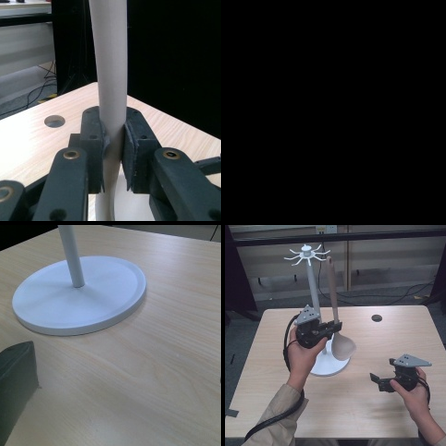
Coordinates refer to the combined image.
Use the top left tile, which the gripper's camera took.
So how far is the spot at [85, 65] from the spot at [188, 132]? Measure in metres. 1.11 m
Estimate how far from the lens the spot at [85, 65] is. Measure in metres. 1.48 m
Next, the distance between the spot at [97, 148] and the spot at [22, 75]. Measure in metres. 2.13 m
